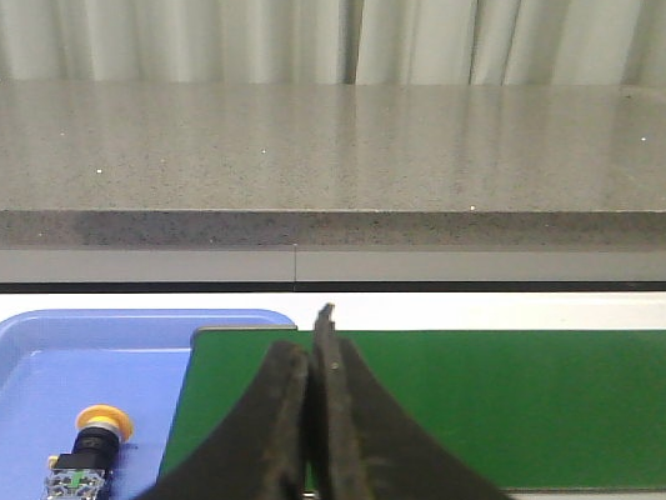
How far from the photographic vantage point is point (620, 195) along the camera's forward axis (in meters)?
0.664

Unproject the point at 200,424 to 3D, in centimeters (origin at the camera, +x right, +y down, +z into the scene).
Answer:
(-7.9, 10.3, 36.5)

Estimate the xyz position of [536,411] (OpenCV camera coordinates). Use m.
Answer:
(0.126, 0.100, 0.390)

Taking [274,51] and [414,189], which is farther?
[274,51]

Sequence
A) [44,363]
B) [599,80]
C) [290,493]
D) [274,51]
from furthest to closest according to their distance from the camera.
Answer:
[599,80] > [274,51] > [44,363] > [290,493]

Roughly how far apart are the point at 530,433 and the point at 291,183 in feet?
1.246

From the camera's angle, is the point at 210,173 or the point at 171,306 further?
the point at 210,173

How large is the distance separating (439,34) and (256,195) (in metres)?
0.652

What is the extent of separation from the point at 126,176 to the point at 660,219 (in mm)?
552

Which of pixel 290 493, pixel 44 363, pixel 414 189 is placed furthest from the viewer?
pixel 414 189

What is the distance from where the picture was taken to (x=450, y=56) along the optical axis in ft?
3.742

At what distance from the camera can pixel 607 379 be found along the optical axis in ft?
1.383

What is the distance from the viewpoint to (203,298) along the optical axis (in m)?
0.619

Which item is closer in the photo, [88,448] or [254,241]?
[88,448]

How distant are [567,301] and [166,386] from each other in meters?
0.411

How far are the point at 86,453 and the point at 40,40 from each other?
3.048 ft

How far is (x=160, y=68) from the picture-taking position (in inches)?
44.04

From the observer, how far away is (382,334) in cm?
46.0

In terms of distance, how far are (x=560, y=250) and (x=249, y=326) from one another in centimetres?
35.0

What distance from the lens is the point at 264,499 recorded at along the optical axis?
0.061 m

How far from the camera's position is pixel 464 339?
0.457 metres

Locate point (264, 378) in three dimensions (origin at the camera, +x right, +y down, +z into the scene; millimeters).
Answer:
(-10, 19, 94)

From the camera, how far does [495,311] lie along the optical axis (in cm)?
62.7
